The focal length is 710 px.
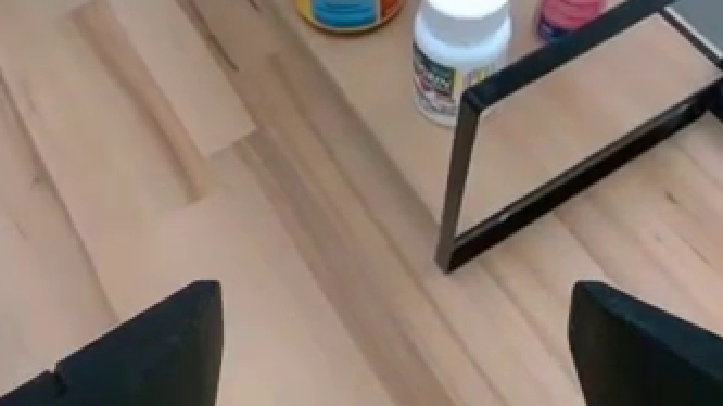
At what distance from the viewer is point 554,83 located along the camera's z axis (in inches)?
16.75

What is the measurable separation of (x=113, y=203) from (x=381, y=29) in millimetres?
207

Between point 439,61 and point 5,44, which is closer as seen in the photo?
point 439,61

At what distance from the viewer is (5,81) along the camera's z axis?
503 mm

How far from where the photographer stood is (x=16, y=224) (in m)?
0.451

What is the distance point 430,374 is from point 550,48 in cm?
20.4

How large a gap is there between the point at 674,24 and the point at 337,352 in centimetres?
29.0

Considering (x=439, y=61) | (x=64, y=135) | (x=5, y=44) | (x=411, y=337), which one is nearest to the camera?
(x=439, y=61)

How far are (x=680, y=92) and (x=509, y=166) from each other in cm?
11.5

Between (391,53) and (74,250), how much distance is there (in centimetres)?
23.6

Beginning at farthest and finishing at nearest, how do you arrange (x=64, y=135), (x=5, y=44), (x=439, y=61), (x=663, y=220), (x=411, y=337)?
(x=5, y=44)
(x=64, y=135)
(x=663, y=220)
(x=411, y=337)
(x=439, y=61)

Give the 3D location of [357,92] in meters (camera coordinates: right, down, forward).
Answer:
(-0.003, -0.068, 0.433)

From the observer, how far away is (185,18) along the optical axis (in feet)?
1.712

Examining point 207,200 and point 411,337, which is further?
point 207,200

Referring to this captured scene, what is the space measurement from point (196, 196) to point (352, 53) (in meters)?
0.136

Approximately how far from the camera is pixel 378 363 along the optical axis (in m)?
0.403

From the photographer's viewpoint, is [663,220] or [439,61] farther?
[663,220]

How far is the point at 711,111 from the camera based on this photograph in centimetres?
46.6

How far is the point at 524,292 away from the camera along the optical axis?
0.418 metres

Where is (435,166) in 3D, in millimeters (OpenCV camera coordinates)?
(42, -21, 406)

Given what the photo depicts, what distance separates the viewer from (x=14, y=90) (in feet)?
1.640

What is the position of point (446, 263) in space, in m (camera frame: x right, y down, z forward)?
(0.048, 0.035, 0.409)

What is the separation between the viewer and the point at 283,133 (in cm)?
47.3
